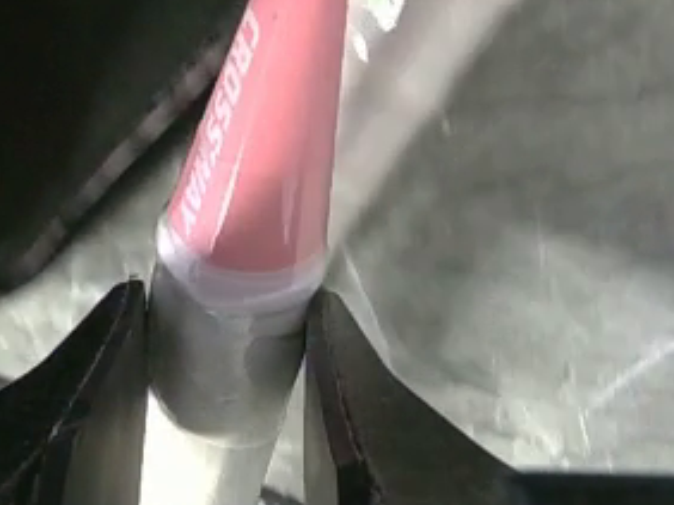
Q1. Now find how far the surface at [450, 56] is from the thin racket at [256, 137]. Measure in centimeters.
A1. 5.5 cm

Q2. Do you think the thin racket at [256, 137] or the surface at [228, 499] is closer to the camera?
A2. The thin racket at [256, 137]

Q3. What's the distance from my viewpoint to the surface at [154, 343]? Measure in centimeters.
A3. 14.0 cm

